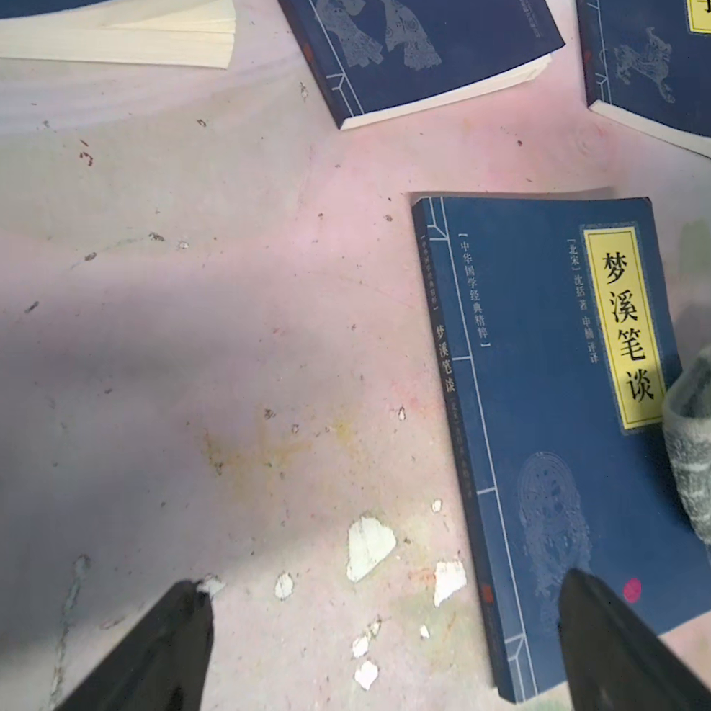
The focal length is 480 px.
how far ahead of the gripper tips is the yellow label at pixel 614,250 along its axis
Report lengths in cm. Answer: Approximately 16.4 cm.
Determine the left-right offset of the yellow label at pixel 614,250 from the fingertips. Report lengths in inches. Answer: Looks like 4.5 in right.
